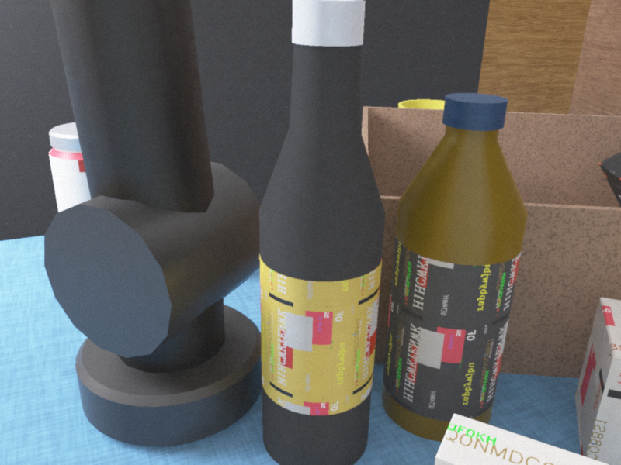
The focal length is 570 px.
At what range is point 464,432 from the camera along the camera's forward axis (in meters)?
0.23

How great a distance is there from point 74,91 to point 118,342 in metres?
0.13

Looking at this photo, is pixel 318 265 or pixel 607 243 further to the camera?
pixel 607 243

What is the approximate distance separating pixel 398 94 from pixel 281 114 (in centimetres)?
23.5

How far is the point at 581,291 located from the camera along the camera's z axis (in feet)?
1.16

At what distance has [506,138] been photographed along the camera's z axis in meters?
0.61

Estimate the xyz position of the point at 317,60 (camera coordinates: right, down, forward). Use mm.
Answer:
(3, -70, 231)

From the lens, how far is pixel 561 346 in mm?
370

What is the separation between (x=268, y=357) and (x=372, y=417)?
93mm

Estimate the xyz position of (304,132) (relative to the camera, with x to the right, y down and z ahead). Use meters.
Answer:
(-0.002, -0.043, 0.244)

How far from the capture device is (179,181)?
0.933 ft

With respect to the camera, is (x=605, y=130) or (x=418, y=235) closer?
(x=418, y=235)

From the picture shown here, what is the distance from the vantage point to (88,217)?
0.27m

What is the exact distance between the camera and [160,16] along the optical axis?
0.26 metres

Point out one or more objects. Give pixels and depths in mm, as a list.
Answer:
- bottle (320, 252): 247 mm

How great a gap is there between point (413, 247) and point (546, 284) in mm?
116

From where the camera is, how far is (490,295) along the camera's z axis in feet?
0.94

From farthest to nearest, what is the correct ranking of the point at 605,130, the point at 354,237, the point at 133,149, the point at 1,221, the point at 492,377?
the point at 1,221 > the point at 605,130 > the point at 492,377 > the point at 133,149 > the point at 354,237
